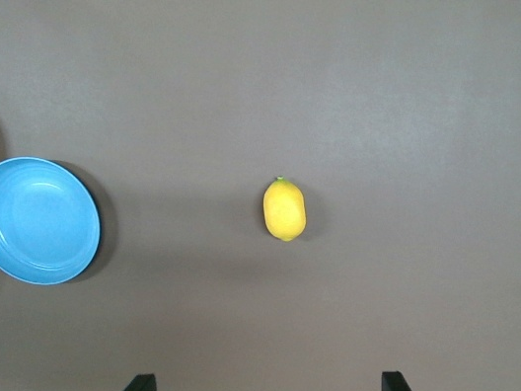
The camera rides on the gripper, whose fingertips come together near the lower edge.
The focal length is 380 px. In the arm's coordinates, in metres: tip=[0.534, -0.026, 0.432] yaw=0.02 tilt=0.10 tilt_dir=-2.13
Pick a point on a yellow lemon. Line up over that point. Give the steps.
Yellow lemon: at (283, 202)
Spot straight below the gripper: (299, 227)
Offset right in the image: about -0.021 m
Offset up in the image: about 0.034 m
Image right, in the arm's axes = (cos(yaw), sin(yaw)) = (cos(0.02), sin(0.02)) = (1.000, 0.020)
Image up, in the arm's axes = (-sin(yaw), cos(yaw)) = (-0.020, 1.000)
Move = offset right * image right + offset up * image up = -0.021 * (1.000, 0.020) + 0.034 * (-0.020, 1.000) = (-0.022, 0.034) m
New position = tip + move = (0.534, -0.026) + (-0.022, 0.034) = (0.512, 0.008) m
Distance to move = sqrt((-0.022)^2 + 0.034^2) = 0.040 m
Lined up already (within 0.02 m)? 0.040 >= 0.02, so no
